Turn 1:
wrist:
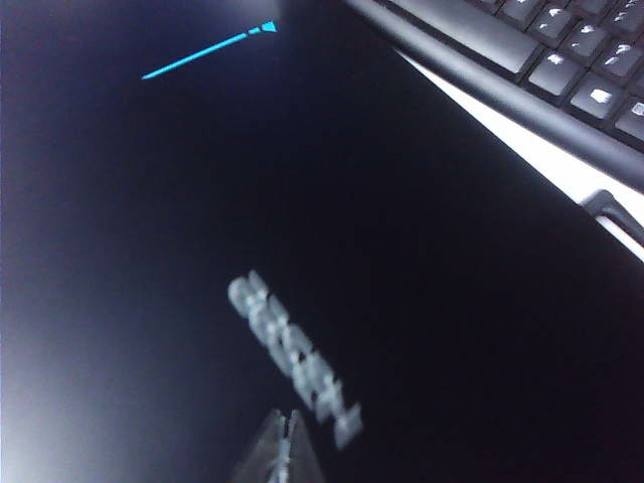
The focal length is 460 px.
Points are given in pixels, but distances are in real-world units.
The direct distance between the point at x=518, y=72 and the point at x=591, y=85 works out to 1.4 inches.
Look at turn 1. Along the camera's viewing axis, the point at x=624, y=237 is 8.7 inches out.
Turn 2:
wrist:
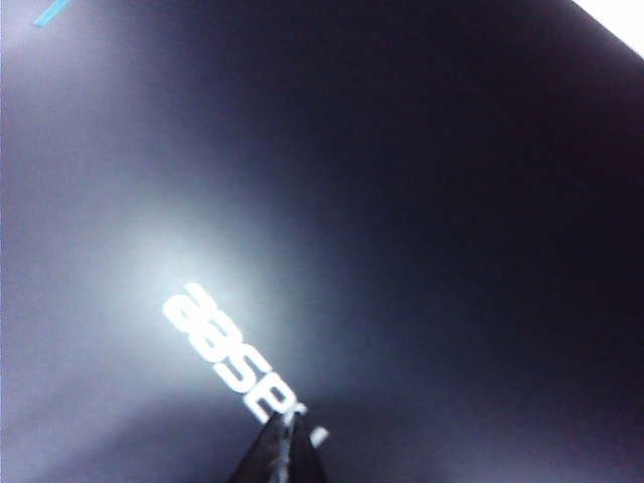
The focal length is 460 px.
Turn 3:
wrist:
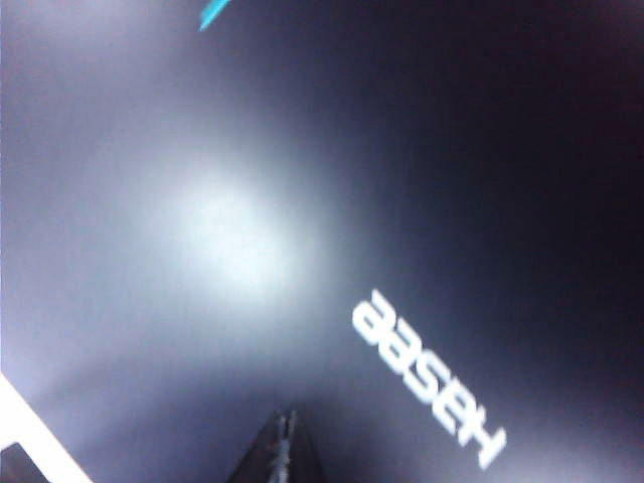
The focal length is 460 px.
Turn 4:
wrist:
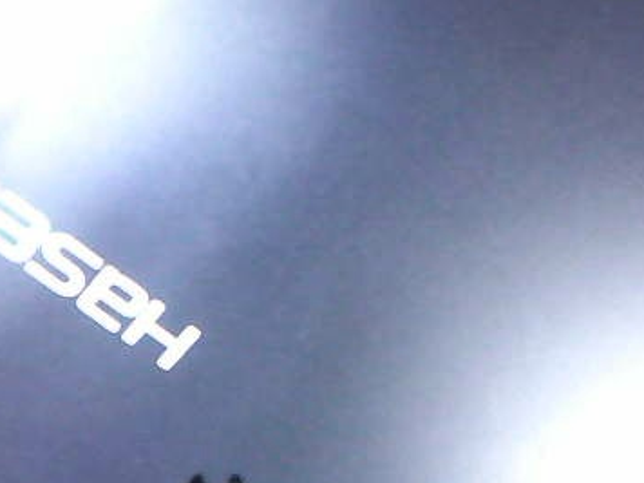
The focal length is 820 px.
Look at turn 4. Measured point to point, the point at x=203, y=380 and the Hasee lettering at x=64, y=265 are 1.2 inches apart.
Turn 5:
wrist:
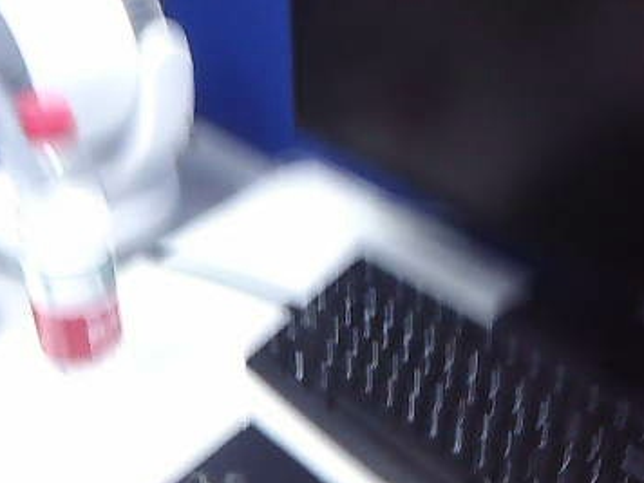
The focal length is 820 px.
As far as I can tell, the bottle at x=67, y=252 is 21.2 inches from the camera.
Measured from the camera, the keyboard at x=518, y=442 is 22.5 inches away.
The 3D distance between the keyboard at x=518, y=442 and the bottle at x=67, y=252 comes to 12.8 inches.
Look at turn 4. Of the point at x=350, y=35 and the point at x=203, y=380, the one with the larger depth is the point at x=203, y=380.
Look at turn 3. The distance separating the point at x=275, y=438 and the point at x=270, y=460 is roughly 0.2 inches.
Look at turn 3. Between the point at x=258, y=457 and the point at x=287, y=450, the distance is 0.2 inches.
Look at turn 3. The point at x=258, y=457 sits 3.1 inches from the camera.
